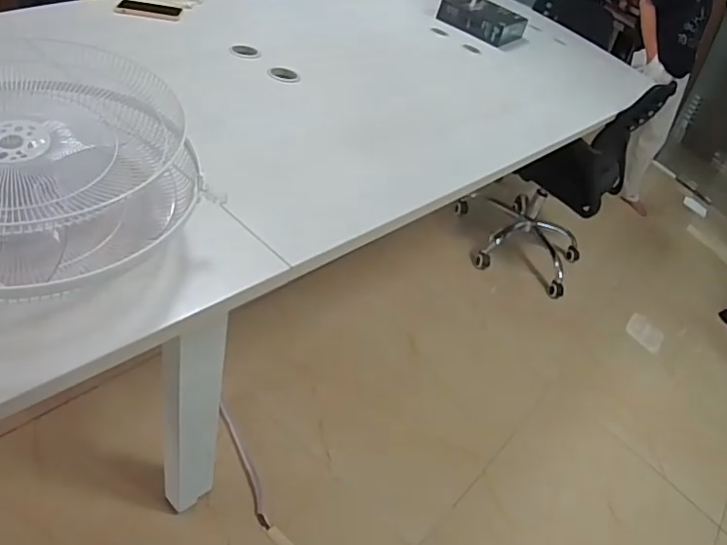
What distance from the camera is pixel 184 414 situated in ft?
3.357

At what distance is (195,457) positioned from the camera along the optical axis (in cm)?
113.0

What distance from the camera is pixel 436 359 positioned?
1.899 metres

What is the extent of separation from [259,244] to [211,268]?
8.6 cm

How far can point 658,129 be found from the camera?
311.2 cm

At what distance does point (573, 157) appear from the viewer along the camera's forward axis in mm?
1950

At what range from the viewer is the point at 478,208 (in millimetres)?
2611

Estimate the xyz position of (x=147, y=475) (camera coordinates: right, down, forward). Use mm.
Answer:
(-474, 463, 1233)

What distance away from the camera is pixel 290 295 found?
1783 millimetres

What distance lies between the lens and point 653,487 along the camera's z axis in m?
1.713

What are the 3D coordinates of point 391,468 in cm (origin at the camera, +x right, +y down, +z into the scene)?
(8.4, 50.7, 150.5)

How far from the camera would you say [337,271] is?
77.43 inches

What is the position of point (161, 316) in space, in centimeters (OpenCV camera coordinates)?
(-21.6, 4.8, 61.8)
